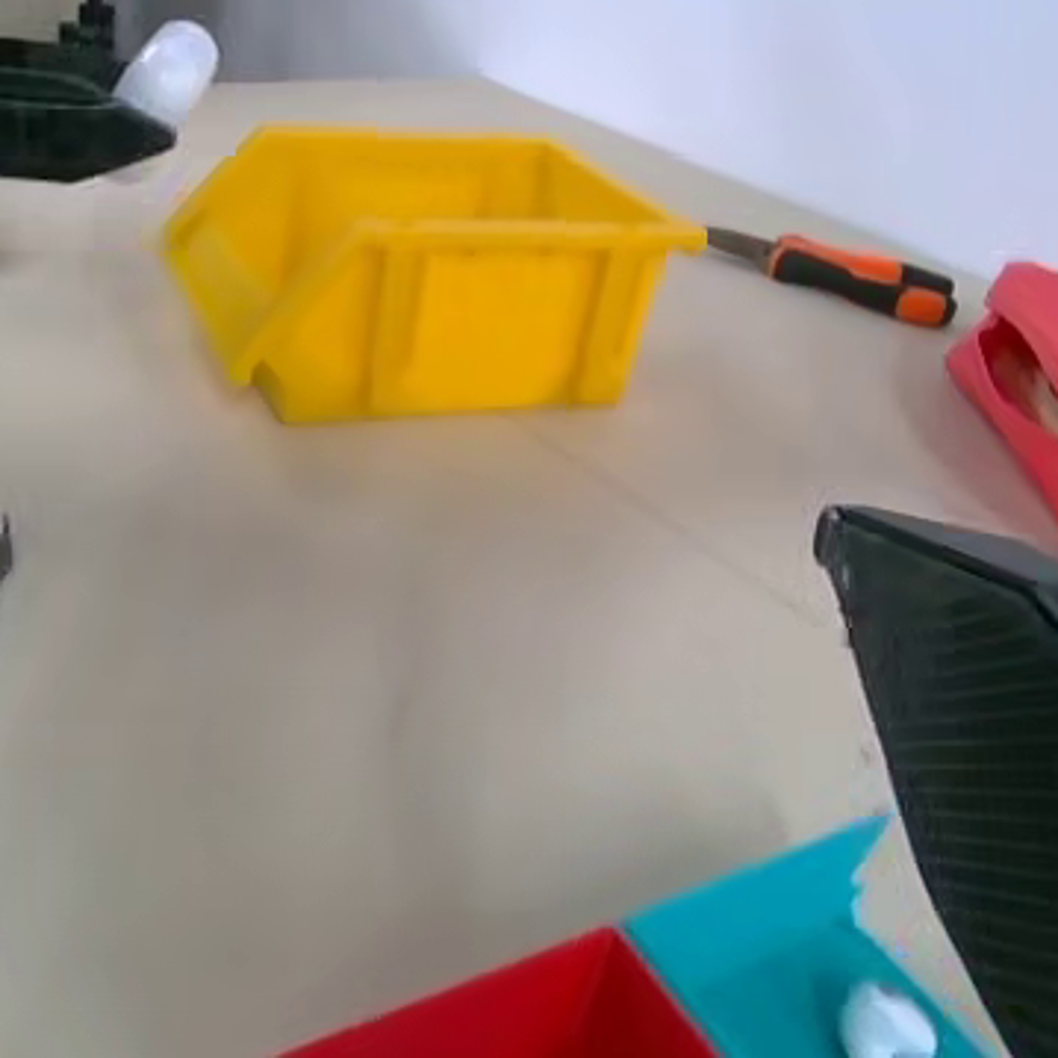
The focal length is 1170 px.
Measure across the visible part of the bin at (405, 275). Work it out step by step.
Physical size ≈ 18.6 cm
Endpoints: (178, 275), (658, 275)
Size in pixels = 658 - 178 = 480 px
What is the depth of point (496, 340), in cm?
44.4
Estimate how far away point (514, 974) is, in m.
0.191
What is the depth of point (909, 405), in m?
0.530
